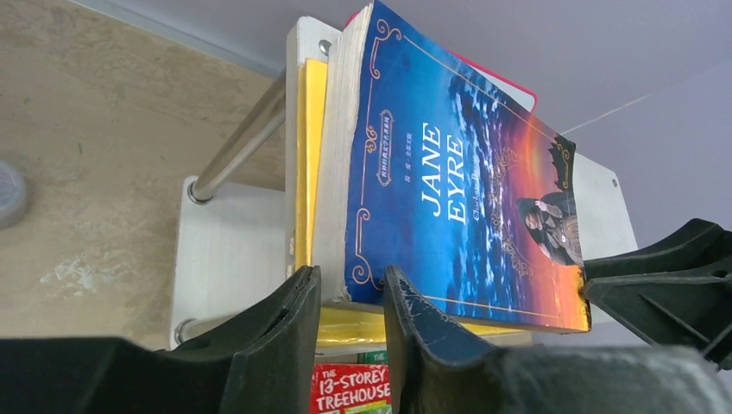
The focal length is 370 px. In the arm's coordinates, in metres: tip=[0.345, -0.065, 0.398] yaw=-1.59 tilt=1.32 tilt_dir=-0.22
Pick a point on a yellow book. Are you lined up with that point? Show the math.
Yellow book: at (351, 328)
Spot straight below the gripper: (352, 273)
Error right in the picture: about 0.016 m
Error up in the picture: about -0.018 m
Picture right, in the arm's axes = (cos(yaw), sin(yaw)) = (cos(-1.59), sin(-1.59)) = (-0.019, -1.000)
Picture up, in the arm's axes = (-sin(yaw), cos(yaw)) = (1.000, -0.019)
Move = error right * picture right + error up * picture up = 0.016 * (-0.019, -1.000) + (-0.018) * (1.000, -0.019) = (-0.018, -0.016) m
New position = tip + move = (0.345, -0.065) + (-0.018, -0.016) = (0.327, -0.081) m
Distance to move = sqrt((-0.018)^2 + (-0.016)^2) = 0.024 m
Lined up (within 0.02 m)? 0.024 >= 0.02, so no
